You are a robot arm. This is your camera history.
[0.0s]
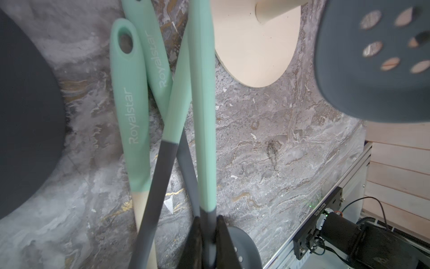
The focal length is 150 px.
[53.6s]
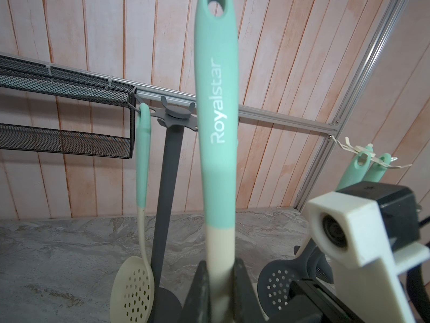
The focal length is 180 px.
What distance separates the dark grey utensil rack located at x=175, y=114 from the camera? The camera is 7 inches from the dark grey utensil rack located at x=175, y=114.
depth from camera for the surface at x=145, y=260 10 inches from the camera.
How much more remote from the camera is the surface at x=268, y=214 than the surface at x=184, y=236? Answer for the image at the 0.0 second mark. Around 3 inches deeper.
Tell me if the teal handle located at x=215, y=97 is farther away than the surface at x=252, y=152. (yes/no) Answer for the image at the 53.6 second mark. no
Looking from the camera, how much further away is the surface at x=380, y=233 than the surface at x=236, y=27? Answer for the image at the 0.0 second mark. Estimated 5 inches.
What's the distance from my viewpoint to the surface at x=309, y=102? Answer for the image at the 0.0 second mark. I'd estimate 10 inches.
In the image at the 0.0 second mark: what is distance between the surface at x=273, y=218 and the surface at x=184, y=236 My estimate is 7 inches.
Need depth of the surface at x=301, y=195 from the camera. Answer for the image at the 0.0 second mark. It's 12 inches away.
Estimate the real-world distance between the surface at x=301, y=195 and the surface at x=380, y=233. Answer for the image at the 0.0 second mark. Best guess: 6 inches.
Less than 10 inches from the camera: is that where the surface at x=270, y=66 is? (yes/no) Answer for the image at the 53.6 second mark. no
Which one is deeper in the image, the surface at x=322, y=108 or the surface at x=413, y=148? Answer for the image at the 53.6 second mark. I think the surface at x=322, y=108.
